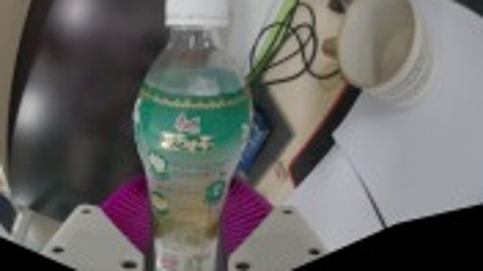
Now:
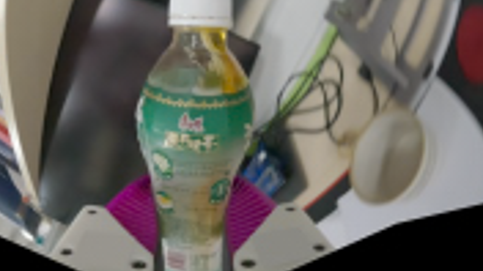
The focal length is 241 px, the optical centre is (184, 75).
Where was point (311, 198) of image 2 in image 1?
[303, 143]
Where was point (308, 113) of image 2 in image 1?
[285, 62]
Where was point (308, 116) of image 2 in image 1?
[285, 64]
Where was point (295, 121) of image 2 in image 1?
[272, 74]
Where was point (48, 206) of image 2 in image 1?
[18, 192]
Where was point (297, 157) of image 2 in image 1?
[280, 107]
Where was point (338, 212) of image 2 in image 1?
[339, 145]
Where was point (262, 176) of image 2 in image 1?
hidden
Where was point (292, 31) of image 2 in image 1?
out of view
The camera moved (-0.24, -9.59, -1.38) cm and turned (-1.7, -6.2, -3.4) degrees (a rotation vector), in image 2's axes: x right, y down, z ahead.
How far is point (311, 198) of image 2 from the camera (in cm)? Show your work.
Same point in image 1: (303, 143)
Lens distortion: too large to triangulate
Estimated depth ≈ 30.7 cm
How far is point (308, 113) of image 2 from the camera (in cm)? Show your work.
Same point in image 1: (285, 62)
Lens distortion: too large to triangulate
Estimated depth ≈ 41.3 cm
